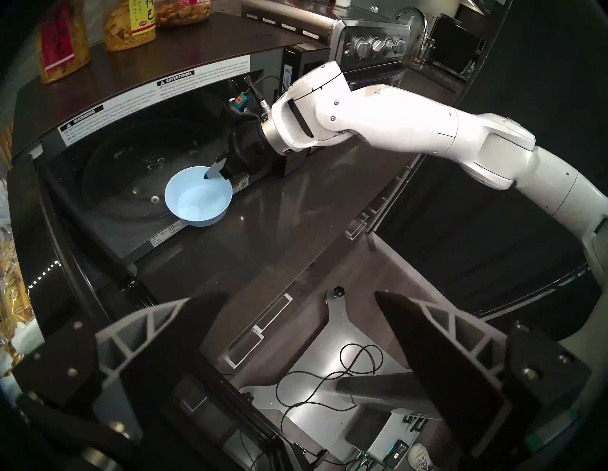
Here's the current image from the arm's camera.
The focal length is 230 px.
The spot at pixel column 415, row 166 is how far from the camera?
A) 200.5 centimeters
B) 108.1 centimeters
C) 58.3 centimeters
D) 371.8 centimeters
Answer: B
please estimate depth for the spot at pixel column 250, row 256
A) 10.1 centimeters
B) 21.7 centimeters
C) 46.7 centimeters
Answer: C
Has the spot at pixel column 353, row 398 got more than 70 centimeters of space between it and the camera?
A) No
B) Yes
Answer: B
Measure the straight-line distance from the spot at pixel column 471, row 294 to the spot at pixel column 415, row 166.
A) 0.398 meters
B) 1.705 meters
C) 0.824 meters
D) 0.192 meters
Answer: C
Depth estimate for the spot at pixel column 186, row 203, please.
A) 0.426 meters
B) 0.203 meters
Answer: A
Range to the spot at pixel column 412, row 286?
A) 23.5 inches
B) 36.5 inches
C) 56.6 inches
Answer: C
